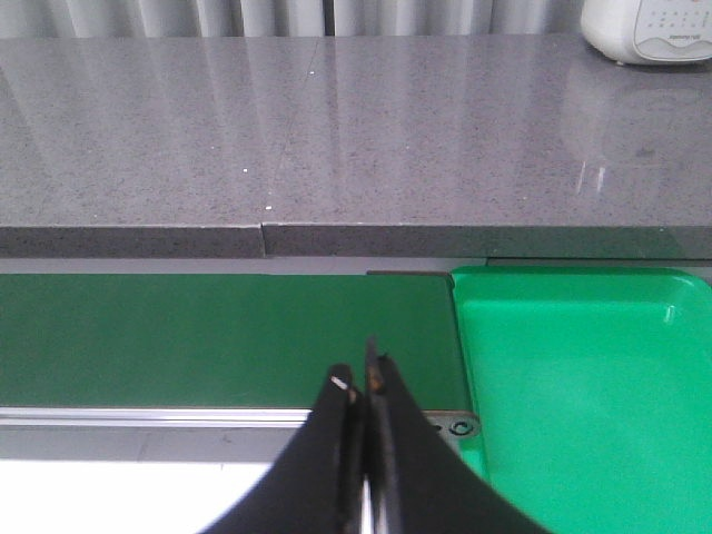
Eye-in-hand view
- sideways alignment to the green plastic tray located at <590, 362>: right by 8.3 inches
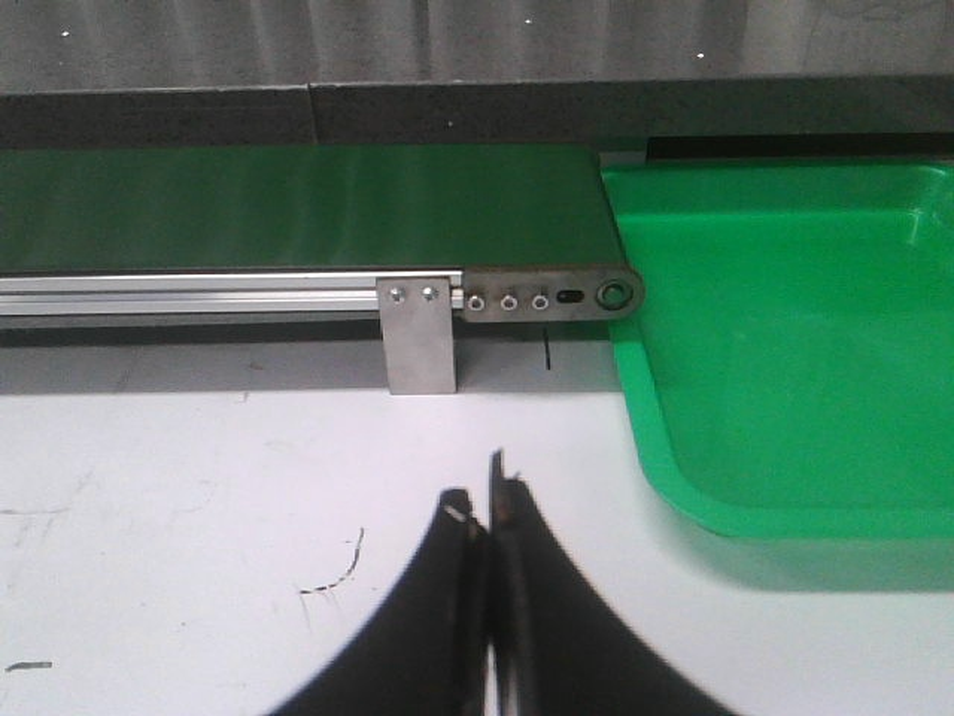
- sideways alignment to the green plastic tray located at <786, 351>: right by 6.2 inches
